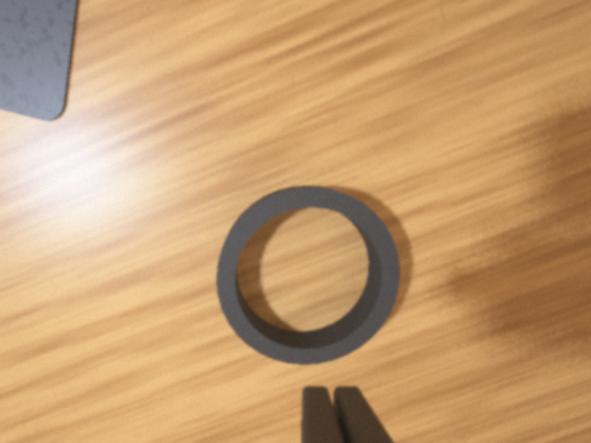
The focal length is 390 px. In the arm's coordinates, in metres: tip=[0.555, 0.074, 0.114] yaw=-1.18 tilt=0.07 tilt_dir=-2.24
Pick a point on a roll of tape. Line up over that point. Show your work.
Roll of tape: pixel (343, 328)
Spot straight below the gripper: (282, 265)
Gap right in the image ≈ 0.034 m
Gap up in the image ≈ -0.033 m
Image right, in the arm's axes = (cos(yaw), sin(yaw)) = (cos(-1.18), sin(-1.18)) = (0.381, -0.925)
Image up, in the arm's axes = (-sin(yaw), cos(yaw)) = (0.925, 0.381)
Move = gap right × image right + gap up × image up = 0.034 × (0.381, -0.925) + (-0.033) × (0.925, 0.381) = (-0.018, -0.044) m
Target = tip + move = (0.555, 0.074) + (-0.018, -0.044) = (0.537, 0.030) m
Length of the move = √((-0.018)² + (-0.044)²) = 0.048 m
Lined up to begin with (within 0.02 m)? 0.048 ≥ 0.02, so no
